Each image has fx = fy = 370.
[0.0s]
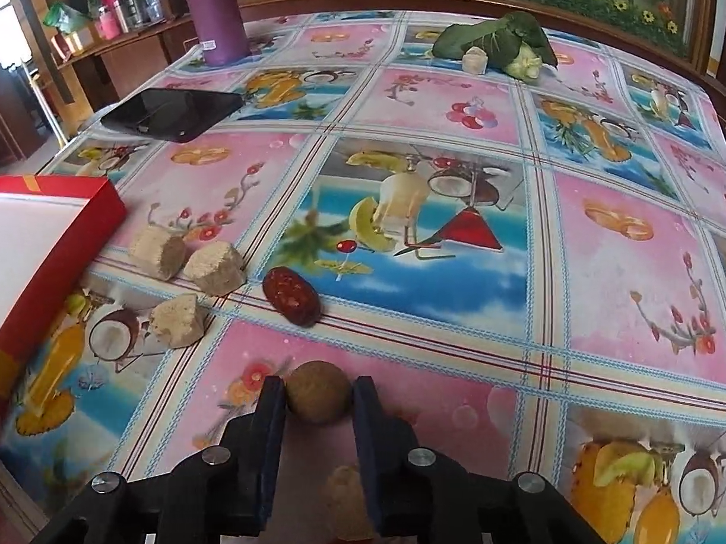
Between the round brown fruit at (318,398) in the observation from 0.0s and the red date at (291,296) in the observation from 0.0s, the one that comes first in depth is the round brown fruit.
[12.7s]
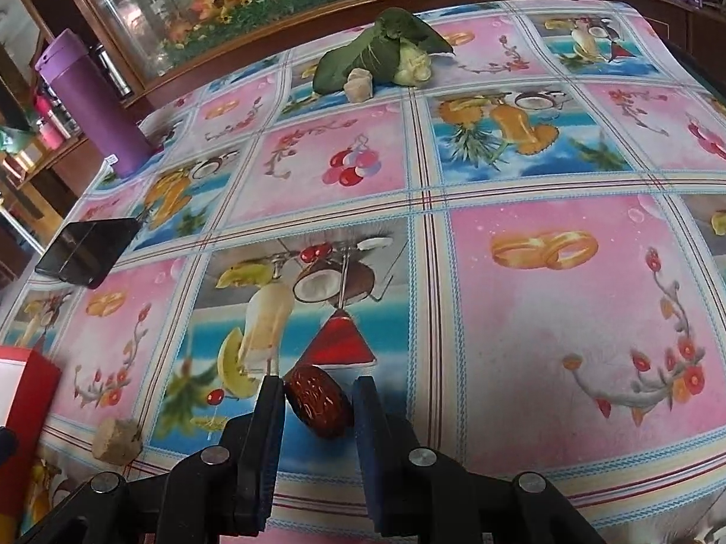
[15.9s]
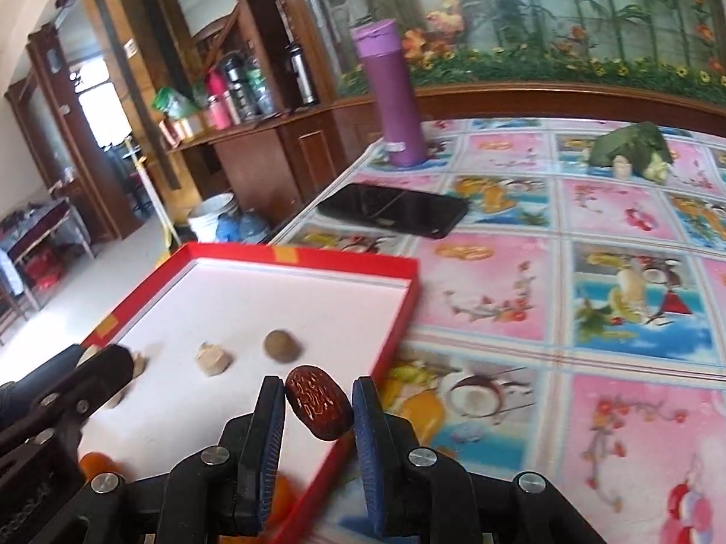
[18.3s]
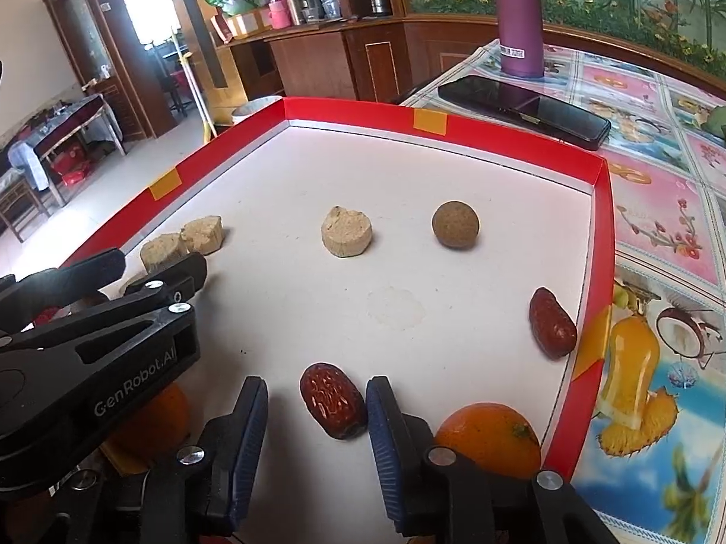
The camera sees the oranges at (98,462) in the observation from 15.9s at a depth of 7 inches.
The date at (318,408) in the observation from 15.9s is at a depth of 5 inches.
